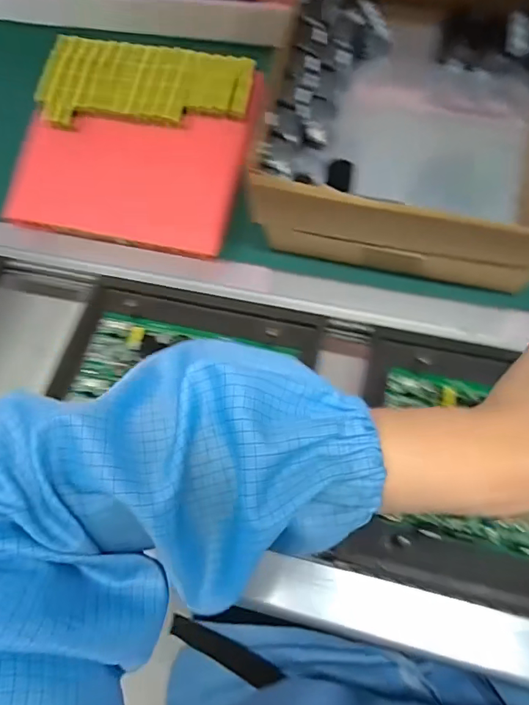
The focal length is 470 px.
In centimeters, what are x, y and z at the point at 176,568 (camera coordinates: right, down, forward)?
(-4.1, 10.0, 21.7)

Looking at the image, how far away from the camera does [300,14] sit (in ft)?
1.446

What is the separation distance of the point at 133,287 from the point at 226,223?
0.416ft

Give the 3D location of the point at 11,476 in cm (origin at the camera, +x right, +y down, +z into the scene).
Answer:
(-11.1, 5.4, 20.5)

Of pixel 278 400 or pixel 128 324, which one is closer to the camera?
pixel 278 400

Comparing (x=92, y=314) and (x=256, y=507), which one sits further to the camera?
(x=92, y=314)

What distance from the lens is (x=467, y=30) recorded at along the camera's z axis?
1.549 feet

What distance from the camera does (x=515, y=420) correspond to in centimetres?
22.1

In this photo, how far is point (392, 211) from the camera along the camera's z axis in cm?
40.2

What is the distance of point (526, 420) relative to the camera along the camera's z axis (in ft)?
0.718

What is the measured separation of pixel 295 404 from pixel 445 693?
399mm

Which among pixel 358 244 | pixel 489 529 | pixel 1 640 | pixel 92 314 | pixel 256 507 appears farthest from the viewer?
pixel 92 314

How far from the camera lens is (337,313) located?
51.8 cm

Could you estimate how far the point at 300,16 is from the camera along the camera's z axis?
44.2cm

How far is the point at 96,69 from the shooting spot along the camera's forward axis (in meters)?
0.553

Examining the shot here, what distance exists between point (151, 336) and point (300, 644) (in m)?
0.362

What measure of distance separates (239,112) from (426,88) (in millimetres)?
202

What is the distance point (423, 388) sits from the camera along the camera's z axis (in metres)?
0.463

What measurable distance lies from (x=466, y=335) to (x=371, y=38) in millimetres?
312

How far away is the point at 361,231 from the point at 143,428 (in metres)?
0.313

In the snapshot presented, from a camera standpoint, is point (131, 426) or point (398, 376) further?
point (398, 376)

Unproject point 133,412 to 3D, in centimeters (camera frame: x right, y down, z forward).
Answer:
(-6.3, 2.9, 22.6)

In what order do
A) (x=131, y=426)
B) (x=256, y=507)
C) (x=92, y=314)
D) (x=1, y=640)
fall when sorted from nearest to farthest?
1. (x=1, y=640)
2. (x=256, y=507)
3. (x=131, y=426)
4. (x=92, y=314)
